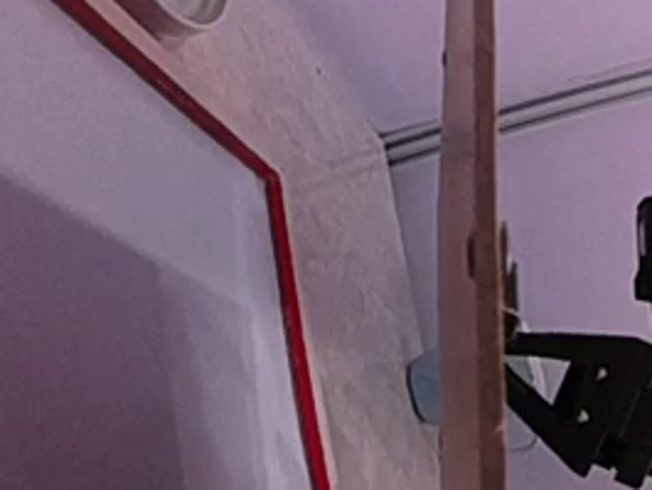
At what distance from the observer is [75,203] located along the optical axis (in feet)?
1.127

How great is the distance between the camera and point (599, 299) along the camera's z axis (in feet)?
2.937

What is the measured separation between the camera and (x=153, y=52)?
414 millimetres

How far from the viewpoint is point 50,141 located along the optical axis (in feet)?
1.110

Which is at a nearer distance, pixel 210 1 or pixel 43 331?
pixel 43 331

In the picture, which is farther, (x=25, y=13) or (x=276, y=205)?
(x=276, y=205)

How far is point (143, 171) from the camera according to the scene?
1.318 ft

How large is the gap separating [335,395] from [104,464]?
291 mm

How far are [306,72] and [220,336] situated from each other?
14.07 inches

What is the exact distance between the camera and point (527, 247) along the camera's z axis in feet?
3.101

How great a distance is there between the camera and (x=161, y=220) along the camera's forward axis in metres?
0.406

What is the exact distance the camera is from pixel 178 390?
37.7 cm

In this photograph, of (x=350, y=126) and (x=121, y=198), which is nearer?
(x=121, y=198)

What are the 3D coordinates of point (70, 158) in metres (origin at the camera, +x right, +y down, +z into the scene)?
(-0.105, -0.036, 0.347)

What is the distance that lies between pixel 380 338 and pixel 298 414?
239 mm

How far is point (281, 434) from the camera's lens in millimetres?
471

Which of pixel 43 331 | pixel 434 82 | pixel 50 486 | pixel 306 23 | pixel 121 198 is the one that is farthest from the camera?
pixel 434 82

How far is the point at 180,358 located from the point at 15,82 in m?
0.142

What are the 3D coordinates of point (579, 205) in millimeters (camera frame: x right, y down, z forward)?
(280, -46, 938)

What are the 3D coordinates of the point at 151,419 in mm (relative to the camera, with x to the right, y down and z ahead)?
(-73, 70, 351)

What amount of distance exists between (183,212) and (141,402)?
114mm

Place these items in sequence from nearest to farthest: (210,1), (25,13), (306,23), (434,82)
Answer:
(25,13)
(210,1)
(306,23)
(434,82)

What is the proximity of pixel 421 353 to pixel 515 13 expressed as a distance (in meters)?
0.351
